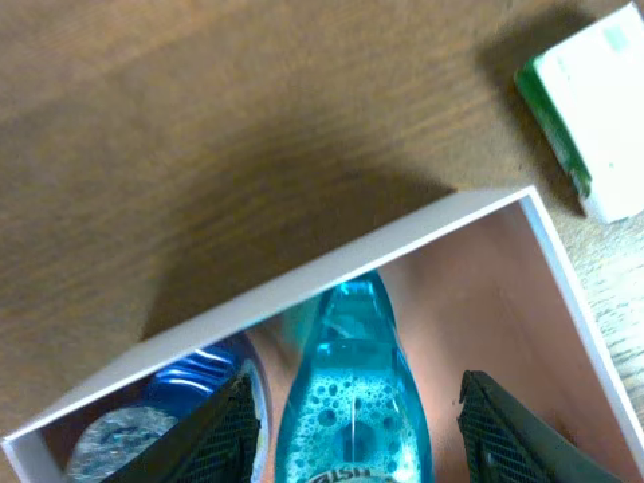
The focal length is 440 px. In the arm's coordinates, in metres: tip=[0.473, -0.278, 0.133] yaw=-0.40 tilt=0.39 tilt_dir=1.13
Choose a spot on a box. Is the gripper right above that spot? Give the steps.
Box: pixel (471, 262)
Where the gripper would land: (357, 289)
Error right in the image ~ 0.061 m
Error up in the image ~ 0.015 m
Image right, in the arm's axes = (cos(yaw), sin(yaw)) = (cos(-0.40), sin(-0.40)) = (0.921, -0.389)
Image up, in the arm's axes = (-sin(yaw), cos(yaw)) = (0.389, 0.921)
Move = error right * image right + error up * image up = 0.061 * (0.921, -0.389) + 0.015 * (0.389, 0.921) = (0.062, -0.010) m
Target = tip + move = (0.473, -0.278) + (0.062, -0.010) = (0.535, -0.288) m
Distance to move = sqrt(0.062**2 + (-0.010)**2) = 0.063 m
Lined up (within 0.02 m)? 0.063 >= 0.02, so no
